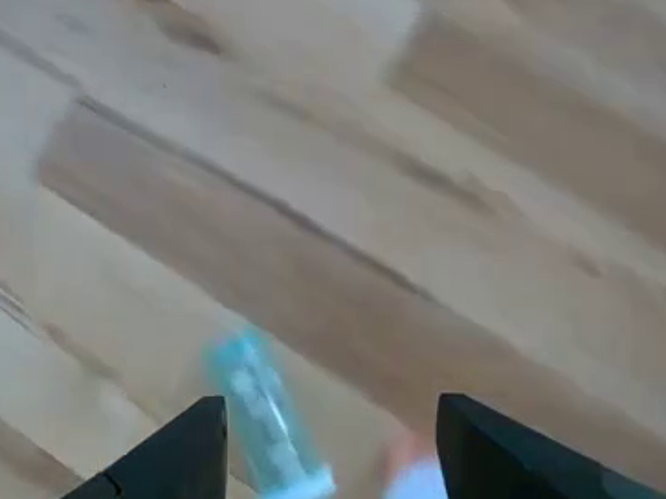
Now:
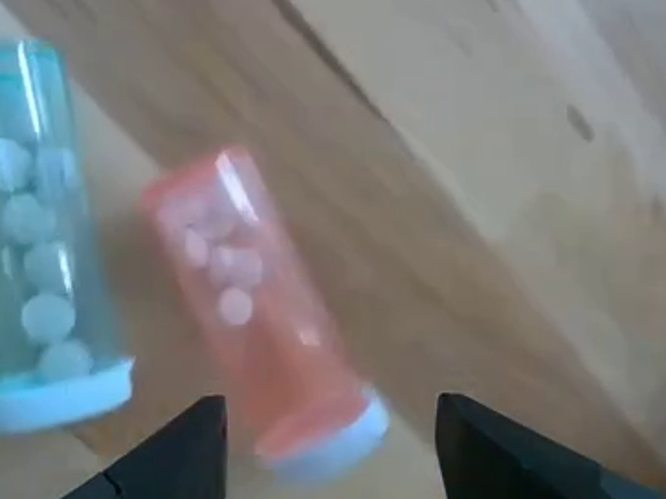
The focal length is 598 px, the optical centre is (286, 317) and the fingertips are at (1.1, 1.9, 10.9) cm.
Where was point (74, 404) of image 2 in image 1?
[300, 497]
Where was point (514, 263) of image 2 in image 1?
[560, 367]
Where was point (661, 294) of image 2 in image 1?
out of view
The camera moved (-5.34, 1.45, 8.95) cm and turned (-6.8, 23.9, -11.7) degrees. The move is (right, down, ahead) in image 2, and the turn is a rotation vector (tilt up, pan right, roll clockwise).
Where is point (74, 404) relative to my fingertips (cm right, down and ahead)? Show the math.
In image 1: (300, 497)
Lens distortion: small
Without the rotation = (300, 497) rotated by (6.8, -23.9, 11.7) degrees = (9, 407)
Shift in x = 9 - 74 = -65 px
Pixels from centre = 9 - 286 = -277 px
Depth = (focal length × move right - pixels from centre × move ahead) / shift = (598 × (-5.34) - (-277) × 8.95) / (-65) = (-3193.32 - (-2479.15)) / (-65) = -714.17 / (-65) = 11.0 cm
Right of the camera = (x - centre x) × depth / focal length = (74 - 286) × 11.0 / 598 = -3.9 cm
Down from the camera = (y - centre y) × depth / focal length = (404 - 317) × 11.0 / 598 = 1.6 cm
From the fingertips = (right, down, depth) - fingertips = (-3.9, 1.6, 11.0) - (1.1, 1.9, 10.9) = (-5.0, -0.3, 0.1) cm
Between the fingers? maybe
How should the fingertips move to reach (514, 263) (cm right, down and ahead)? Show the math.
In image 1: (560, 367)
Lens distortion: small
Without the rotation = (560, 367) rotated by (6.8, -23.9, 11.7) degrees = (287, 319)
Shift in x = 287 - 514 = -227 px
Pixels from centre = 287 - 286 = 1 px
Depth = (focal length × move right - pixels from centre × move ahead) / shift = (598 × (-5.34) - 1 × 8.95) / (-227) = (-3193.32 - 8.95) / (-227) = -3202.27 / (-227) = 14.1 cm
Right of the camera = (x - centre x) × depth / focal length = (514 - 286) × 14.1 / 598 = 5.4 cm
Down from the camera = (y - centre y) × depth / focal length = (263 - 317) × 14.1 / 598 = -1.3 cm
From the fingertips = (right, down, depth) - fingertips = (5.4, -1.3, 14.1) - (1.1, 1.9, 10.9) = (4.3, -3.2, 3.2) cm
Between the fingers? no
